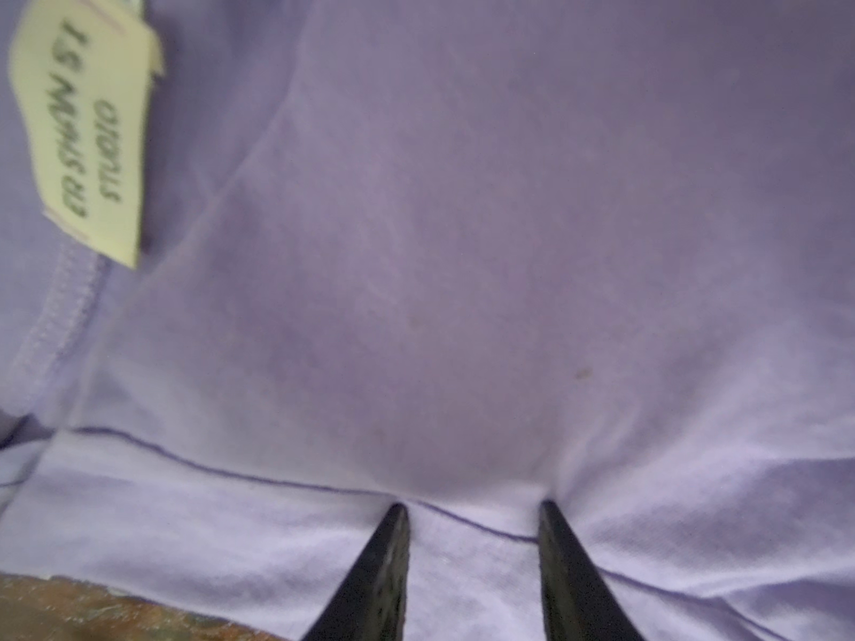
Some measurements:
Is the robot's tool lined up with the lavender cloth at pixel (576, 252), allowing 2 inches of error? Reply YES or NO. NO
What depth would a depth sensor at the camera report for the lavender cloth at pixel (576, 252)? 2.6 inches
